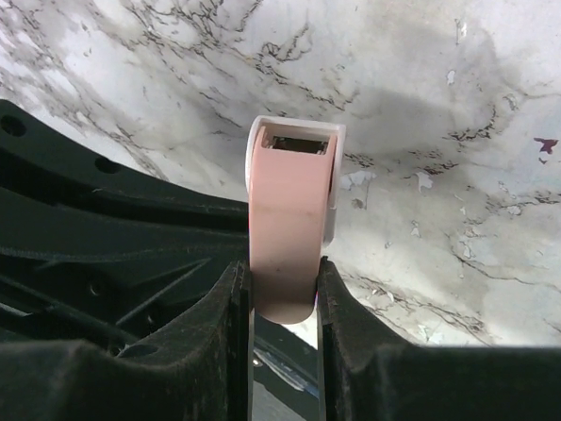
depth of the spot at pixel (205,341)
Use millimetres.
76
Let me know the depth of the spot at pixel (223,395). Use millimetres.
84
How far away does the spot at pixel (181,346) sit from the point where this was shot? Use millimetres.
73
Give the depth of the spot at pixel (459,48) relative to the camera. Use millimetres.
130
